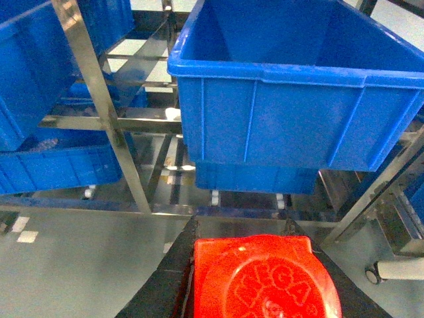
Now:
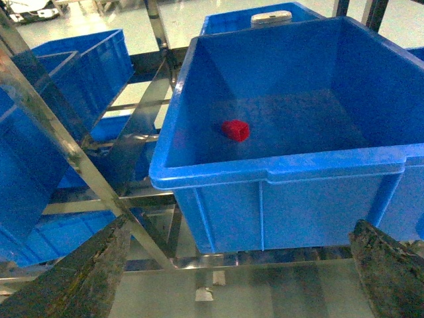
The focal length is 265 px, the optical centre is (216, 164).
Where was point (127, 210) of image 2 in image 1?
[120, 132]
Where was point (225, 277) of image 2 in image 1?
hidden
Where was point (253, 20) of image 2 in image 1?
out of view
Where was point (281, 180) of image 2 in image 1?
[273, 78]
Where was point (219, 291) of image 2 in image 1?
hidden
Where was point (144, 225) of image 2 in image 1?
[132, 156]
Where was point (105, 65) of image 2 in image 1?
[110, 10]
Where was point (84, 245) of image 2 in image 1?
on the gripper
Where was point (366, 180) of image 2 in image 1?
[334, 94]
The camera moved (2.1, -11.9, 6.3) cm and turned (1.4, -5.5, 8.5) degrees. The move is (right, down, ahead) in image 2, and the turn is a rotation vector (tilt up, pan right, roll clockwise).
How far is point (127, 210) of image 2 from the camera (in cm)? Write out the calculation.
In image 1: (120, 132)
Lens distortion: small
With the camera's turn undone = (120, 132) rotated by (-1.4, 5.5, -8.5) degrees = (145, 152)
Disparity in y = 152 - 210 = -58 px
Pixels from centre = 152 - 164 = -12 px
Depth = (focal length * move down - pixels from centre * move ahead) / disparity = (265 * (-11.9) - (-12) * 6.3) / (-58) = (-3153.5 - (-75.6)) / (-58) = -3077.9 / (-58) = 53.1 cm
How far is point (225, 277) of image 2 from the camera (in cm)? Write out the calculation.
In image 1: hidden, so can't triangulate
Depth: about 107.0 cm
